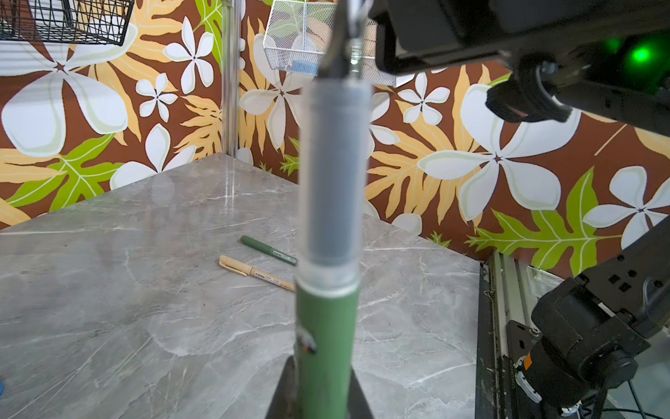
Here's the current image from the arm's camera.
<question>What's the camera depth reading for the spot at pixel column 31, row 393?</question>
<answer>about 27.0 centimetres</answer>
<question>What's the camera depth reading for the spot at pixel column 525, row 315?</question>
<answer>about 52.1 centimetres</answer>
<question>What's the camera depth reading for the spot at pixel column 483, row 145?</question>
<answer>about 59.7 centimetres</answer>
